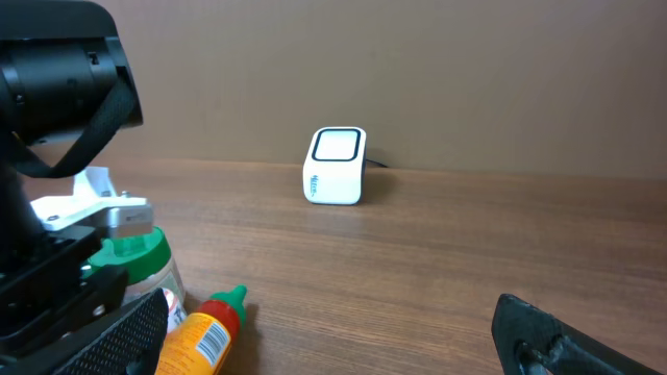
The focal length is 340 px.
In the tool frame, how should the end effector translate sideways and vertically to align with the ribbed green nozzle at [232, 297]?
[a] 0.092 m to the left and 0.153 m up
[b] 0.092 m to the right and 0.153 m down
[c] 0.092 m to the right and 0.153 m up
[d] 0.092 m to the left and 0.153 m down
[d]
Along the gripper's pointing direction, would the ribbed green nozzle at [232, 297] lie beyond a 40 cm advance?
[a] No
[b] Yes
[a]
